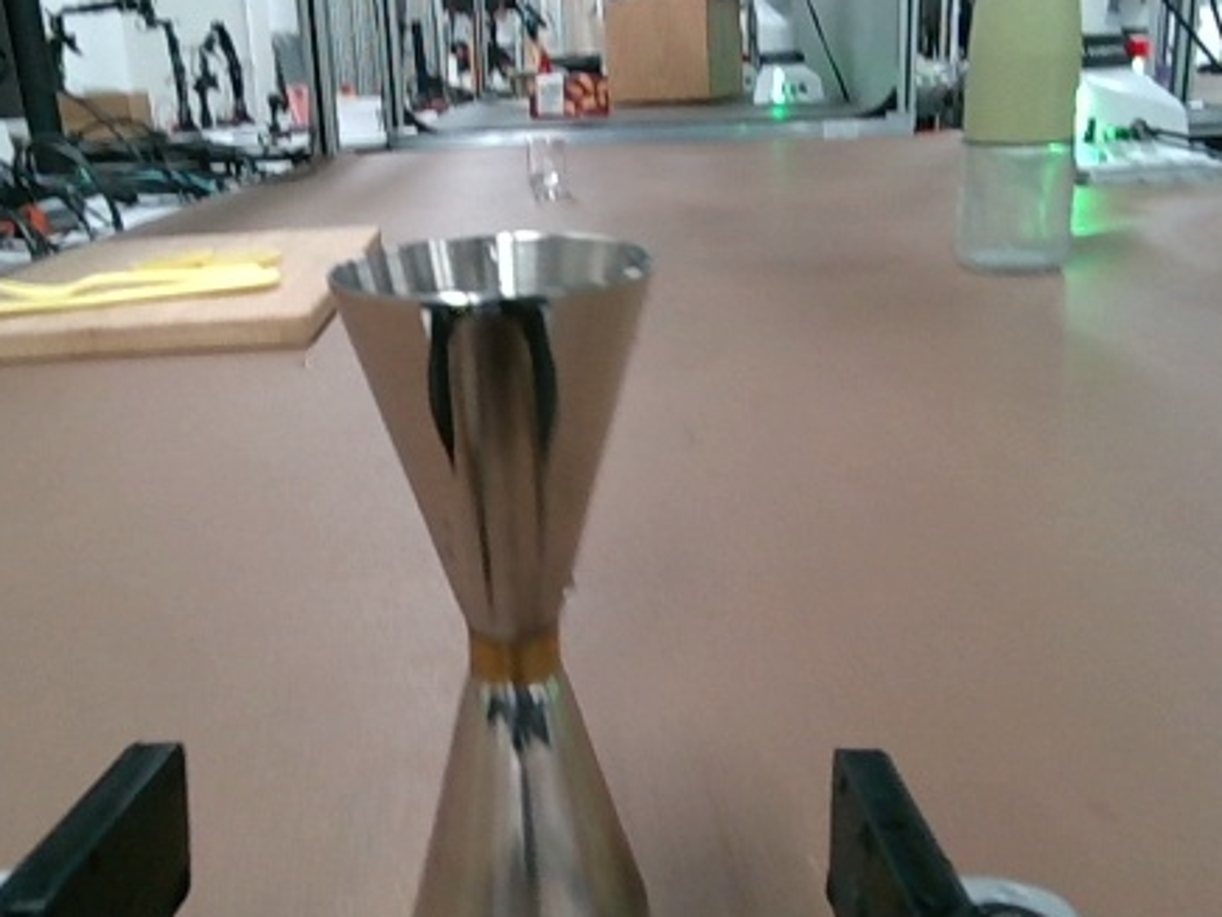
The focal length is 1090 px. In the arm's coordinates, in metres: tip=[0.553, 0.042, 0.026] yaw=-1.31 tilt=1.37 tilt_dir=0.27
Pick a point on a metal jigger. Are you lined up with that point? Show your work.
Metal jigger: pixel (494, 343)
Spot straight below the gripper: (513, 767)
Error right in the picture ≈ 0.004 m
Error up in the picture ≈ -0.005 m, after correcting for the viewing angle (in raw pixels, the point is above the landing spot)
Picture right, in the arm's axes = (cos(yaw), sin(yaw)) = (cos(-1.31), sin(-1.31)) = (0.258, -0.966)
Picture up, in the arm's axes = (-sin(yaw), cos(yaw)) = (0.966, 0.258)
Move = error right × picture right + error up × picture up = 0.004 × (0.258, -0.966) + (-0.005) × (0.966, 0.258) = (-0.004, -0.005) m
New position = tip + move = (0.553, 0.042) + (-0.004, -0.005) = (0.549, 0.037) m
Distance to move = √((-0.004)² + (-0.005)²) = 0.006 m
Lined up (within 0.02 m)? 0.006 < 0.02, so yes
